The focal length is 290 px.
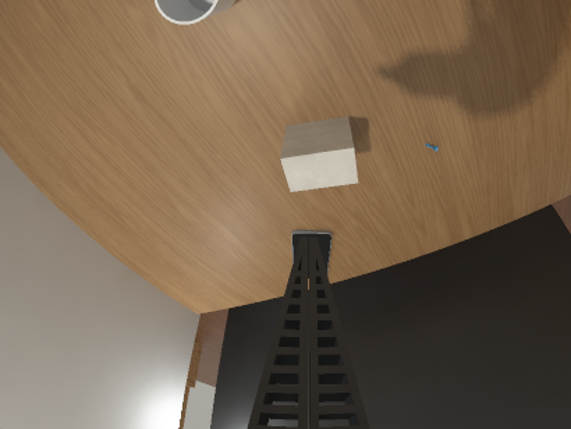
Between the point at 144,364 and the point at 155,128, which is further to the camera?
the point at 144,364

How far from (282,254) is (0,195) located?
0.673 meters

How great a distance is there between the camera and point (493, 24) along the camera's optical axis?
250mm

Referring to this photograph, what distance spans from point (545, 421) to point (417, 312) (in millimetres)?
422

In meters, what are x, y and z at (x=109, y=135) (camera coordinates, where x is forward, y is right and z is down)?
(0.430, -0.305, -0.130)

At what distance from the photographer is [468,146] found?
1.272 ft

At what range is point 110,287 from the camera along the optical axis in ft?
2.147

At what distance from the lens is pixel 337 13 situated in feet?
0.926

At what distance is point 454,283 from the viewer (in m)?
0.637

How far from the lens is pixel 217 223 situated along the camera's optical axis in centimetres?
55.9

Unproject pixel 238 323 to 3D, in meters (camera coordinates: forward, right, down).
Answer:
(0.969, -0.167, 0.380)

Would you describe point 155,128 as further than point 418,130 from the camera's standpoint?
Yes

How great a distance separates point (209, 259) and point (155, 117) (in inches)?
13.84

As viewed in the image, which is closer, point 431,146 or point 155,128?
point 431,146

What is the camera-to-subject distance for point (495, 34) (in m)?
0.259

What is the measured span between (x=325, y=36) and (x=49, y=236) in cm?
70.6

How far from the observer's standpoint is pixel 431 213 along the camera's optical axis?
0.496 meters
